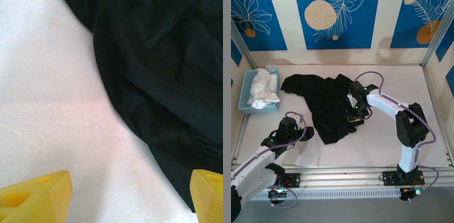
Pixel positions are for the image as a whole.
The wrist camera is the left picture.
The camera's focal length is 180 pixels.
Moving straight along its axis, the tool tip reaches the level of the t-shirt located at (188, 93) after 3.9 in.
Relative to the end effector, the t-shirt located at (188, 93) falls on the right.
